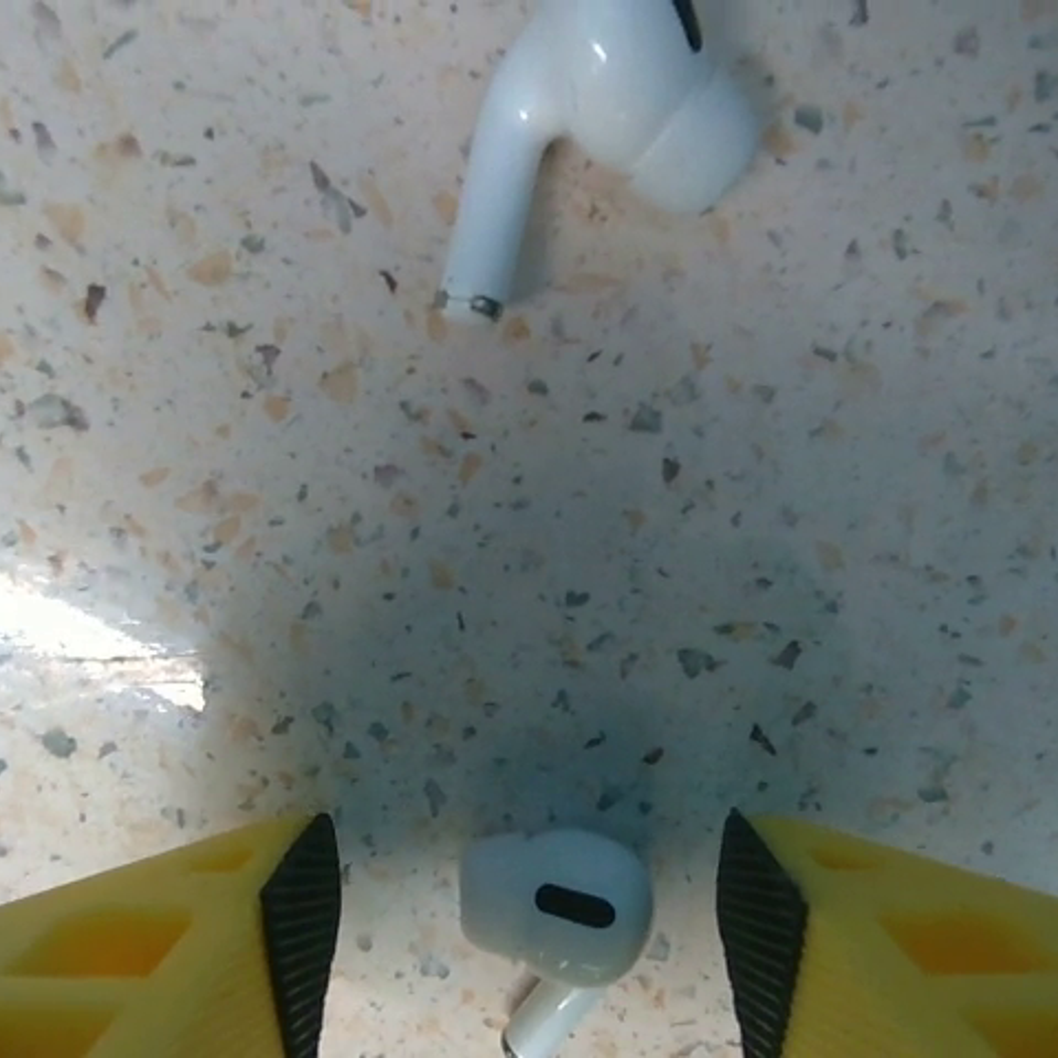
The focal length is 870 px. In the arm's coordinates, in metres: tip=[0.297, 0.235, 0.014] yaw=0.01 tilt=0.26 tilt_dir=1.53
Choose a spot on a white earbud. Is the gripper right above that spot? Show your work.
White earbud: at (558, 902)
Spot straight below the gripper: (527, 858)
Gap right in the image ≈ 0.004 m
Gap up in the image ≈ -0.002 m
Image right, in the arm's axes = (cos(yaw), sin(yaw)) = (cos(0.01), sin(0.01)) = (1.000, 0.010)
Image up, in the arm's axes = (-sin(yaw), cos(yaw)) = (-0.010, 1.000)
Move = gap right · image right + gap up · image up = 0.004 · (1.000, 0.010) + (-0.002) · (-0.010, 1.000) = (0.004, -0.002) m
Goal = tip + move = (0.297, 0.235) + (0.004, -0.002) = (0.301, 0.233) m
Length of the move = √(0.004² + (-0.002)²) = 0.004 m
Lined up (within 0.02 m)? 0.004 < 0.02, so yes
